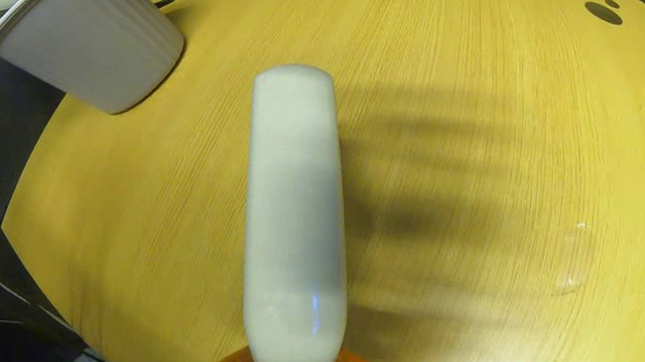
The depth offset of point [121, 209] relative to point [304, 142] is 101mm.
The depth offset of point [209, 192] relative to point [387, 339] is 56mm.
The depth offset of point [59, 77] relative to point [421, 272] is 54mm.
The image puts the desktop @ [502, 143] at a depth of 158mm.
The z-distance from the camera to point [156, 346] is 163mm.
